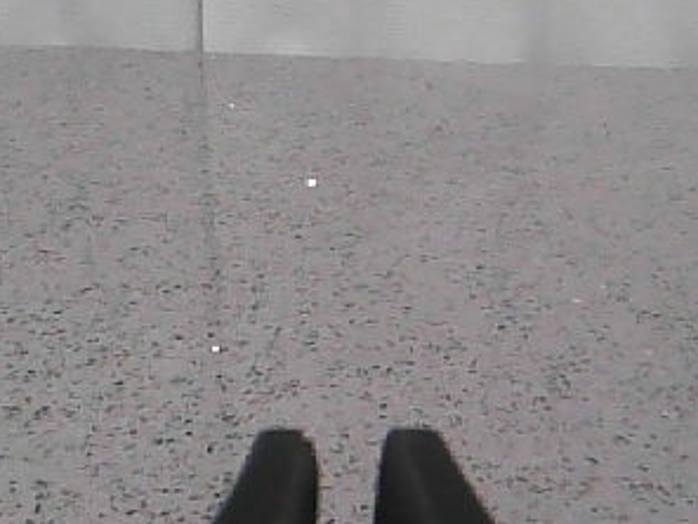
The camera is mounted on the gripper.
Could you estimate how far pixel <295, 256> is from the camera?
0.400 m
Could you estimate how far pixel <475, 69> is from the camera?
0.616 m
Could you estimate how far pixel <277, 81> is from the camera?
0.590 m
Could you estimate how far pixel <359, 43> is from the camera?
0.631 m
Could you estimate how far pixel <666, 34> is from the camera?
0.621 m
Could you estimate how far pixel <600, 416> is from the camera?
0.310 m
